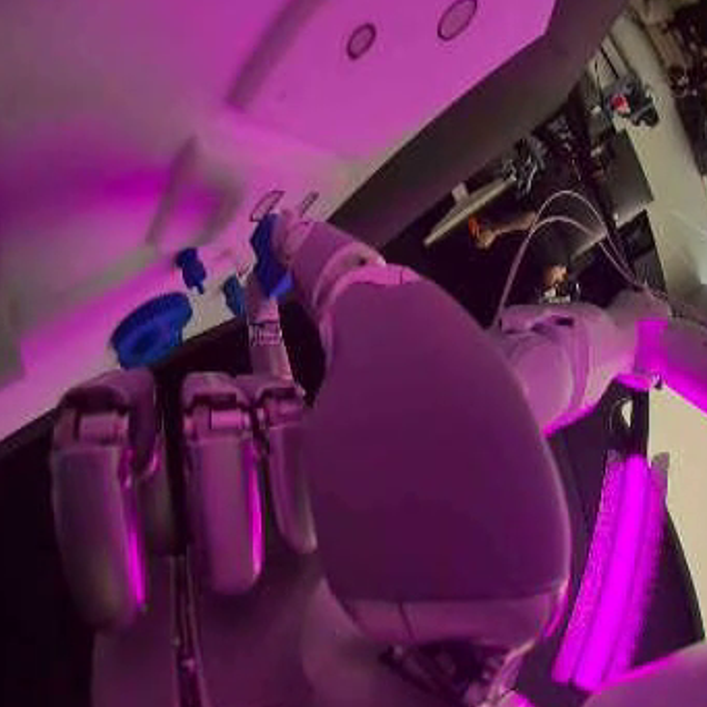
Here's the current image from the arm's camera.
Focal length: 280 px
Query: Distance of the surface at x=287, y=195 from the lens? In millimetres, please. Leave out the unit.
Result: 146
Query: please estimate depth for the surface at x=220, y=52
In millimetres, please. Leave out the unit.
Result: 56
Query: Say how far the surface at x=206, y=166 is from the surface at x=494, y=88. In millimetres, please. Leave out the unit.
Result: 235
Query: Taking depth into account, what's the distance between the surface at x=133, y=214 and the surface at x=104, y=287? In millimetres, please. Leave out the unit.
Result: 43
